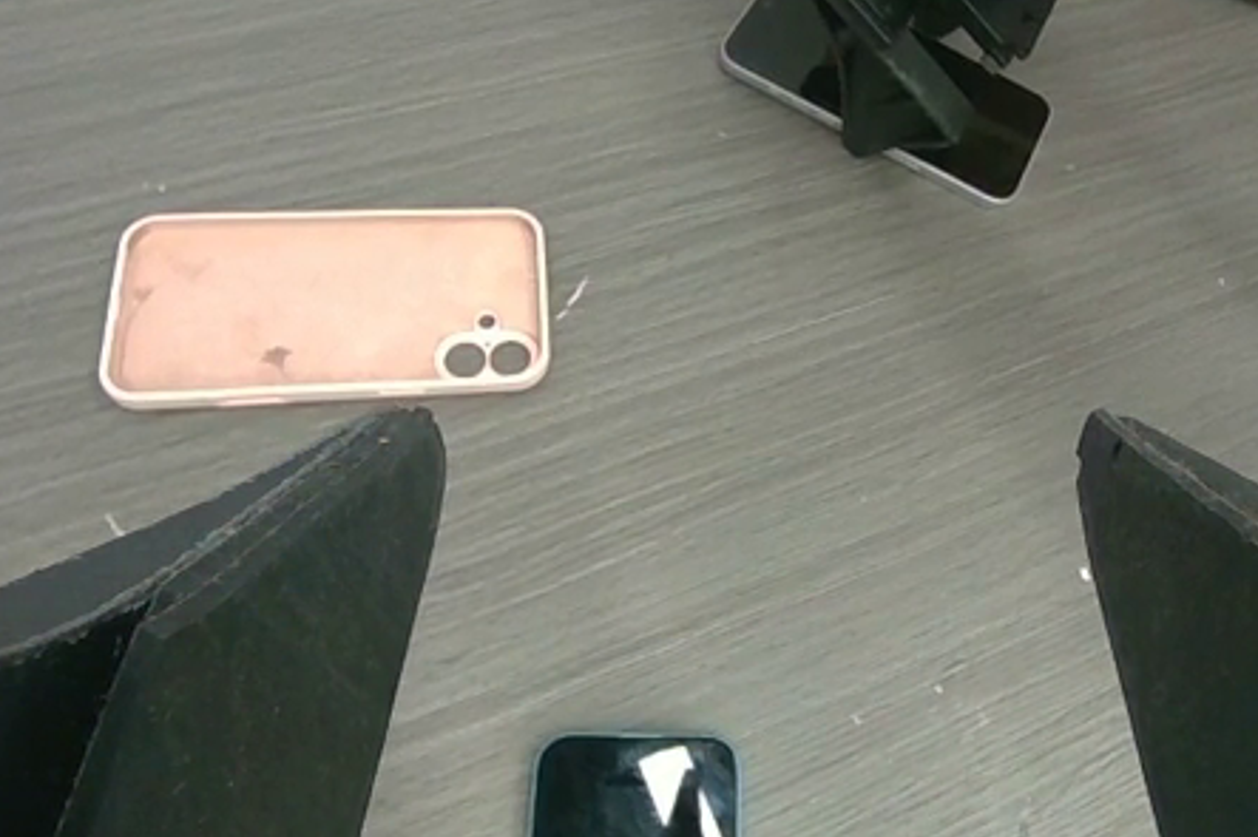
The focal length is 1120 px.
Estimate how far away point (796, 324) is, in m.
0.483
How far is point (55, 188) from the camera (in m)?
0.449
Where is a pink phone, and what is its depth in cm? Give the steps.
Location: (242, 310)
Edges: (109, 314), (546, 296)
Apparent size = √((546 − 109)² + (314 − 296)²) = 437 px
Real size ≈ 16.5 cm
Depth = focal length × real size ÷ apparent size = 1120 × 16.5 ÷ 437 = 42.3 cm
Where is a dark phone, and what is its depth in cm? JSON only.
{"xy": [631, 815], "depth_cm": 37.2}
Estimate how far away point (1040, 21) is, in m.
0.477
